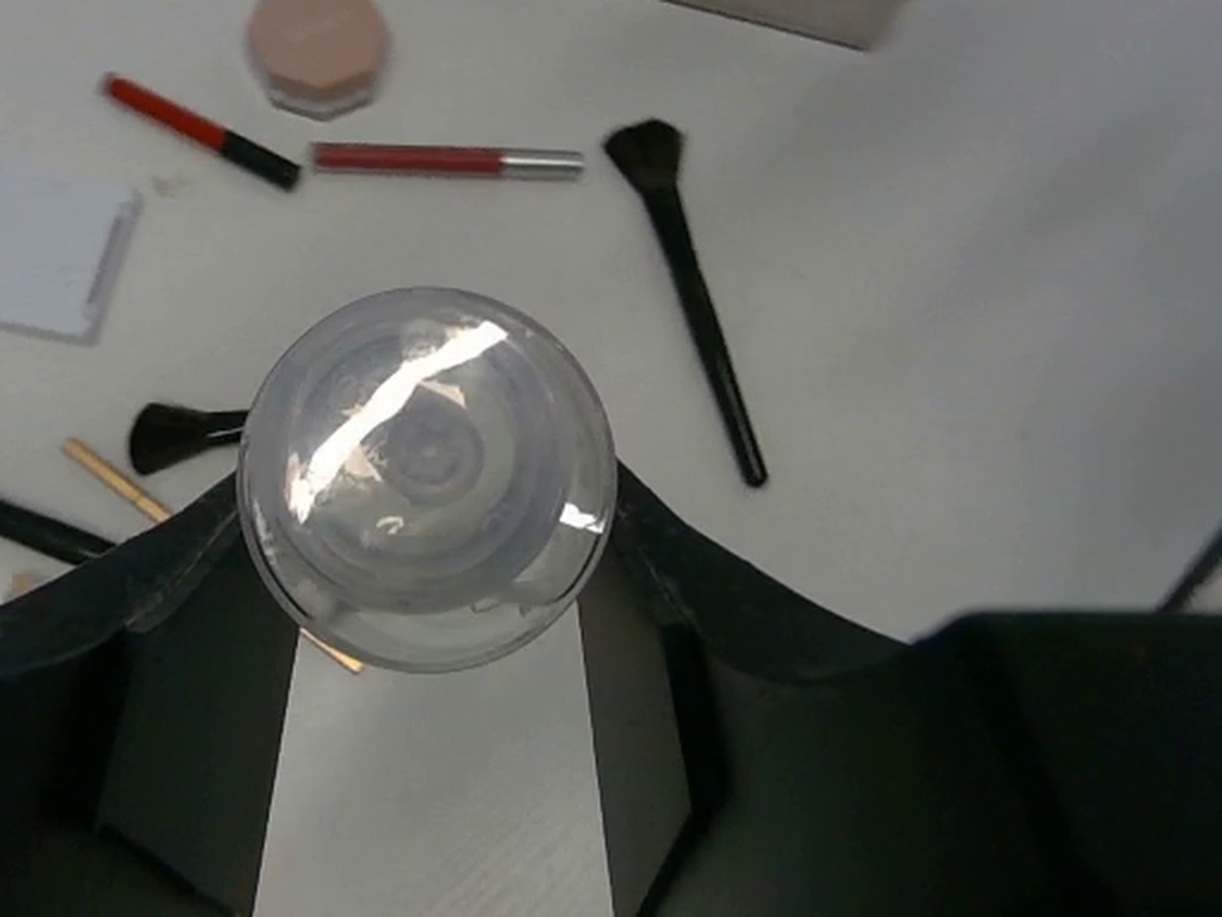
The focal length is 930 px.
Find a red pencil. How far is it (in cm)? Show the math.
Location: (198, 132)
Edges: (106, 81), (296, 180)
Apparent span = sqrt((296 - 106)^2 + (180 - 81)^2) = 214 px
True span: about 10.3 cm
Depth = focal length * true span / apparent span = 930 * 10.3 / 214 = 44.8 cm
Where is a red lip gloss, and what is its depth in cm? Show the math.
Location: (444, 158)
Edges: (312, 157), (581, 165)
Apparent span = sqrt((581 - 312)^2 + (165 - 157)^2) = 269 px
True span: about 12.9 cm
Depth = focal length * true span / apparent span = 930 * 12.9 / 269 = 44.6 cm
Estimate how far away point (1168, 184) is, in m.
0.509
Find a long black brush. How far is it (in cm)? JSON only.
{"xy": [691, 301], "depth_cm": 43.4}
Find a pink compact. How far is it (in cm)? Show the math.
Location: (315, 41)
Edges: (246, 46), (389, 46)
Apparent span = 389 - 246 = 143 px
True span: about 6.6 cm
Depth = focal length * true span / apparent span = 930 * 6.6 / 143 = 42.9 cm
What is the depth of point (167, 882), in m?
0.083
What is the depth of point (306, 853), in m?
0.340
